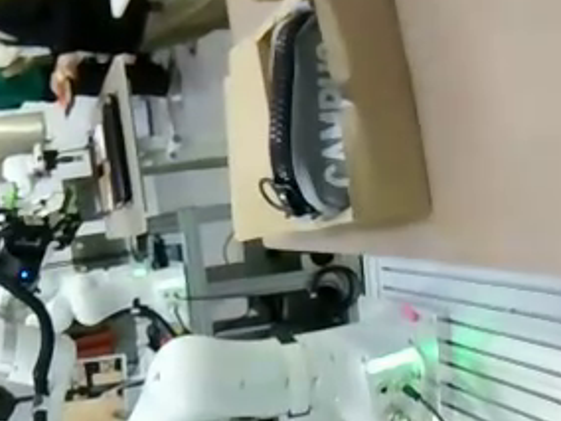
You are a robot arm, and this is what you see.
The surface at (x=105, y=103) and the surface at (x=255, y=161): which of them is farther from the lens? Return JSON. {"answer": "surface at (x=105, y=103)"}
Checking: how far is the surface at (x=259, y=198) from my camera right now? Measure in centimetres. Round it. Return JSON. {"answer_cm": 92}
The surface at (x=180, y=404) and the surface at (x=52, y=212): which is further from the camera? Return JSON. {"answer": "surface at (x=52, y=212)"}
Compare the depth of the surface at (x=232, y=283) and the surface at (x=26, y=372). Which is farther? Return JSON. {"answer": "surface at (x=232, y=283)"}
